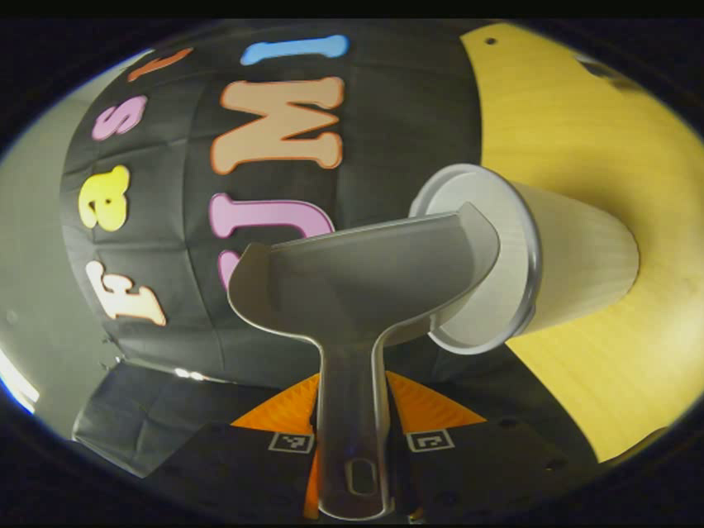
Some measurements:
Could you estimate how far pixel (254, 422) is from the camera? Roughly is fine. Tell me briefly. The range from the camera to pixel (254, 422) is 3 in.
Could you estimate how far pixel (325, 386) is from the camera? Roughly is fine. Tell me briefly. The range from the camera to pixel (325, 386) is 4 in.
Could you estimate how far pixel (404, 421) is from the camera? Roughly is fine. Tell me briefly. The range from the camera to pixel (404, 421) is 3 in.
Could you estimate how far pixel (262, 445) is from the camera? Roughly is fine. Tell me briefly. The range from the camera to pixel (262, 445) is 2 in.
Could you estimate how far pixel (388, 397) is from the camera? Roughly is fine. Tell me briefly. The range from the camera to pixel (388, 397) is 4 in.
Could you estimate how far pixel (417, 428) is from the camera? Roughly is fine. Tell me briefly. The range from the camera to pixel (417, 428) is 3 in.
